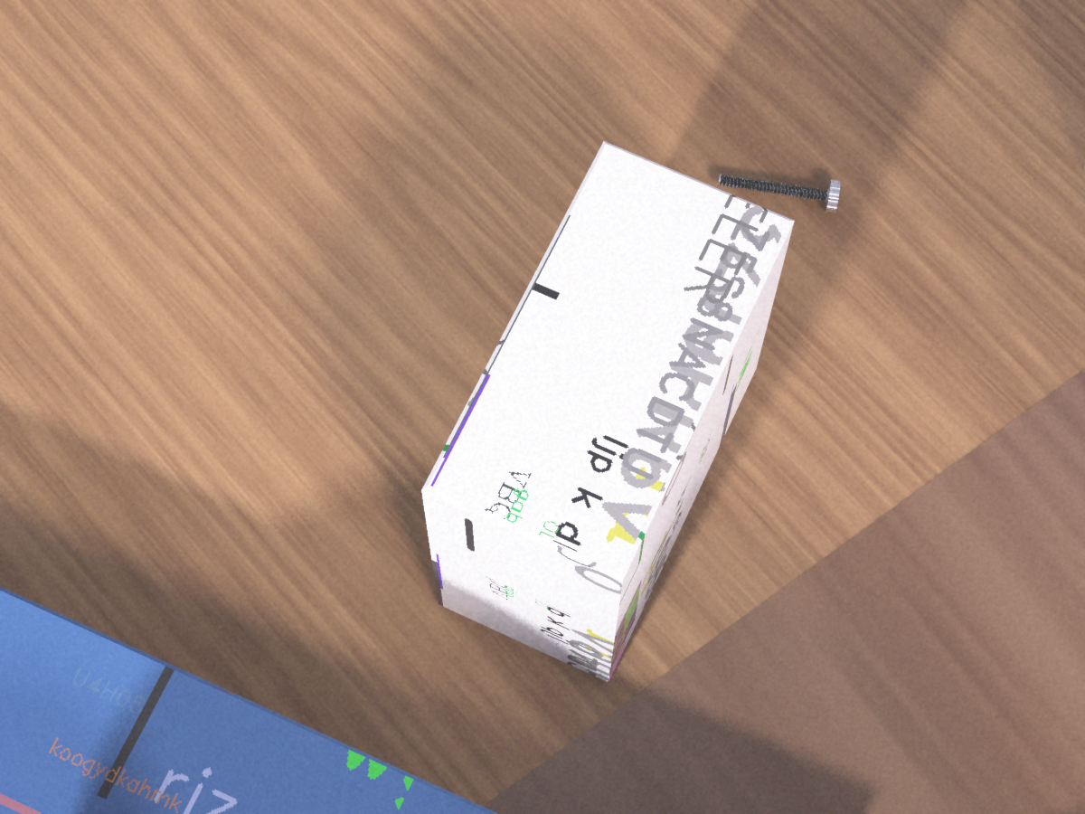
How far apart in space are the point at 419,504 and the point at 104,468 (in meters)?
0.065

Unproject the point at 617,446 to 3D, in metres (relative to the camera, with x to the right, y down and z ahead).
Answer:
(0.013, 0.007, 0.360)

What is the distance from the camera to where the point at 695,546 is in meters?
0.428

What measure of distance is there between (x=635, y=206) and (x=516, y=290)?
0.076 metres

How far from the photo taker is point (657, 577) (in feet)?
1.390

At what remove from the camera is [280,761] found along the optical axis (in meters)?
0.376

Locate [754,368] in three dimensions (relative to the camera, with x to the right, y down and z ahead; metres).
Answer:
(0.044, -0.008, 0.436)

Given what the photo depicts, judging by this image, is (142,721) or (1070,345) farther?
(1070,345)

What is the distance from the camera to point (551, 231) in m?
0.453

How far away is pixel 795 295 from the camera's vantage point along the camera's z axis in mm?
448

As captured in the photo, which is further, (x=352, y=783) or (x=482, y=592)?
(x=482, y=592)

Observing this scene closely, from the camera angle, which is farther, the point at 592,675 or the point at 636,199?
the point at 592,675

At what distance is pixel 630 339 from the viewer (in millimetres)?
367

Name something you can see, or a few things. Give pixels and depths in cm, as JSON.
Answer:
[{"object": "box", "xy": [603, 409], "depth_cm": 36.2}]

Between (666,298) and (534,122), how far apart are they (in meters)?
0.105

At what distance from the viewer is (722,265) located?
37.3 cm

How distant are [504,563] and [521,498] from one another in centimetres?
2.2

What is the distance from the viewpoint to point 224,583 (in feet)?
1.392
